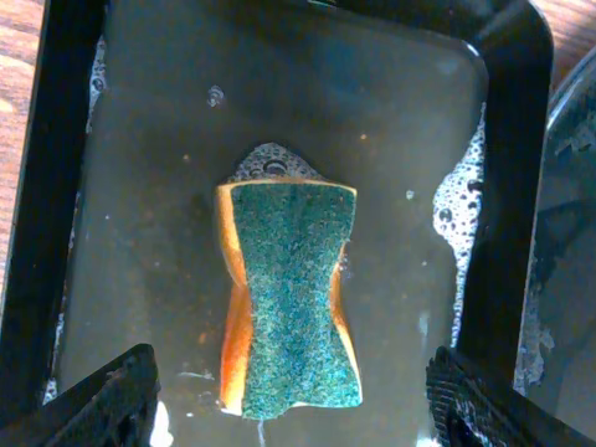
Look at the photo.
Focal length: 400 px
### Of the spot at pixel (x=561, y=386) and the spot at pixel (x=205, y=62), which one is farther from the camera?
Farther: the spot at pixel (x=561, y=386)

### Please compute the straight-line distance between the spot at pixel (x=561, y=386) and the spot at pixel (x=29, y=50). In centimeters, please.
Roughly 29.8cm.

### distance from camera to the spot at pixel (x=29, y=50) in centimeters?
Approximately 15.6cm.

### is the spot at pixel (x=356, y=41) nearer to camera compared to the spot at pixel (x=278, y=364)
no

### Depth of the spot at pixel (x=91, y=222) from the viewer in centimeters?
Around 16.1cm.

### What distance is the spot at pixel (x=252, y=173) from the camera at in centimeters?
17.4cm or so.

